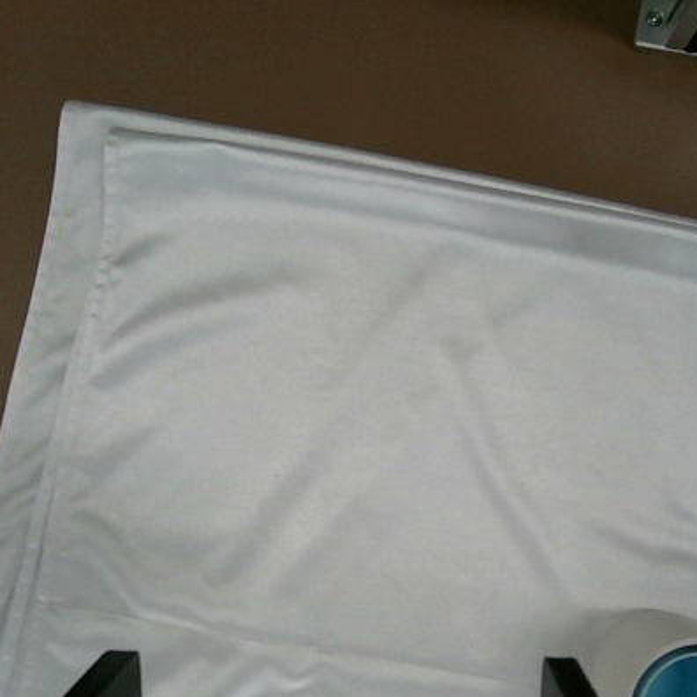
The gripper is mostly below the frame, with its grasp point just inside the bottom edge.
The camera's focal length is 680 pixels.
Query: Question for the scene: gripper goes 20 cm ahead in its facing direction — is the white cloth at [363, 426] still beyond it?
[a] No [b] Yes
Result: b
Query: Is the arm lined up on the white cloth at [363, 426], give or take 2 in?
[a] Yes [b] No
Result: a
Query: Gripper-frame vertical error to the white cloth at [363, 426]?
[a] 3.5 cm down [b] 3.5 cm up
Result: b
